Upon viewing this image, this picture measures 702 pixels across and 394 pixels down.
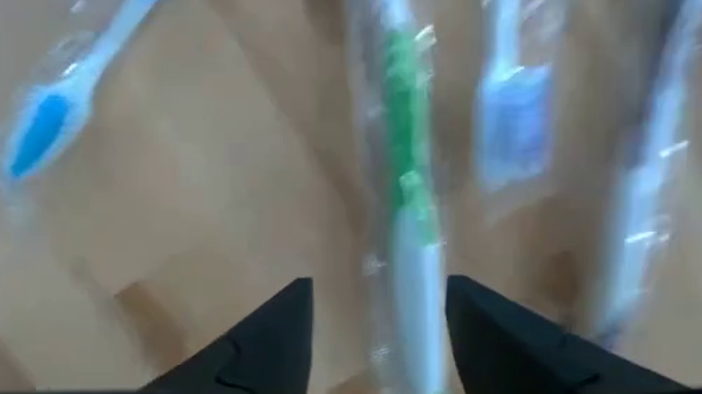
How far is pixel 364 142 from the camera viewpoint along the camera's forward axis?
0.132 meters

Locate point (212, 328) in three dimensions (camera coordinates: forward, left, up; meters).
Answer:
(0.140, 0.044, -0.042)

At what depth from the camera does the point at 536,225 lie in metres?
0.131

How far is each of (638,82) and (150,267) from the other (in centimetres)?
15.3

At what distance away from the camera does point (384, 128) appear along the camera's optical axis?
5.11 inches

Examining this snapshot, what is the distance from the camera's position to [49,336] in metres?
0.144

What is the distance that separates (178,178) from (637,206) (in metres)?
0.131

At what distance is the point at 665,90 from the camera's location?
0.124 m

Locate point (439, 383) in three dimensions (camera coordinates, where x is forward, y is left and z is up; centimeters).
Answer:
(13.6, -2.7, -5.7)

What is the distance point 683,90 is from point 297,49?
0.107 meters

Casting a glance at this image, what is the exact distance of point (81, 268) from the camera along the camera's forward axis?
0.141 meters

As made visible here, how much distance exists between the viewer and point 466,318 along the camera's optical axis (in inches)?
3.54

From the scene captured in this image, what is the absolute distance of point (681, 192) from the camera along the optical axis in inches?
5.05

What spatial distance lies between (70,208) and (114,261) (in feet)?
0.070

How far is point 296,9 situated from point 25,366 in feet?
0.478

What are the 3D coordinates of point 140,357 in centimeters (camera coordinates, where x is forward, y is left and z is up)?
(14.3, 6.9, -5.2)

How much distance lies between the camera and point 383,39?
0.420ft

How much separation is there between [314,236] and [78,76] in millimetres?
85
